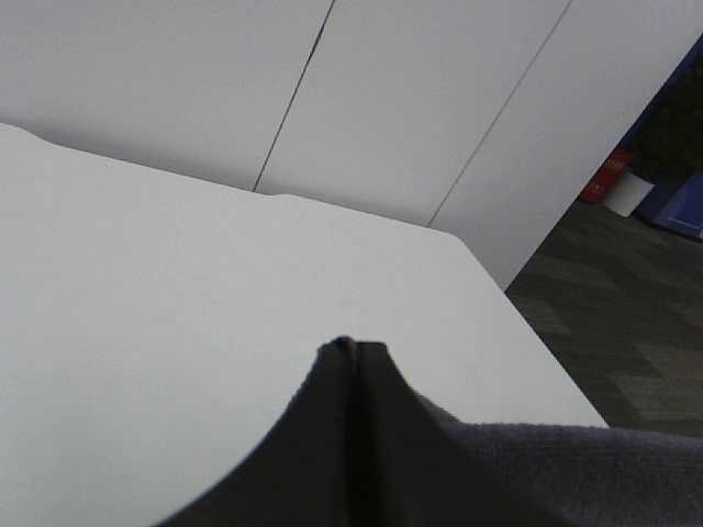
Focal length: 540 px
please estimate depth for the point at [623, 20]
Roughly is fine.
I'd estimate 987 mm.
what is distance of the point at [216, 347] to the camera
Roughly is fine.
I'd estimate 580 mm.
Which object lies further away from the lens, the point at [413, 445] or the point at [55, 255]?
The point at [55, 255] is farther.
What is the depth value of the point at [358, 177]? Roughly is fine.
It's roughly 1000 mm from the lens.
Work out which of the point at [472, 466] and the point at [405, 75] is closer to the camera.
The point at [472, 466] is the nearer one.
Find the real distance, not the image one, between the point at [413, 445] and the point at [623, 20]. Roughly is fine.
Straight line: 1115 mm.
